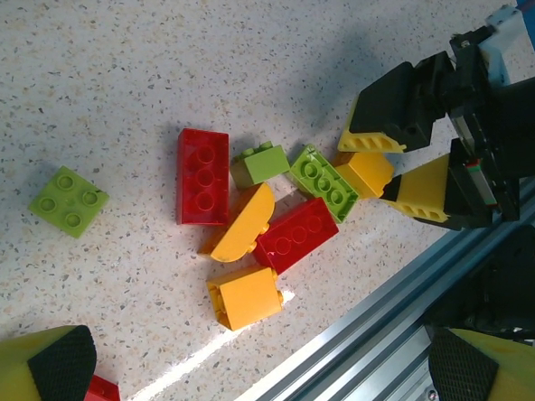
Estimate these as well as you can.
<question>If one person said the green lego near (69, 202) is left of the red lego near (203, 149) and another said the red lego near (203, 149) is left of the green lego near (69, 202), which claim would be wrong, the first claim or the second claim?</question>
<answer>The second claim</answer>
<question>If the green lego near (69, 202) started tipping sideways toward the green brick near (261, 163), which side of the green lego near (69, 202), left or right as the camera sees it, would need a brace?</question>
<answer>Right</answer>
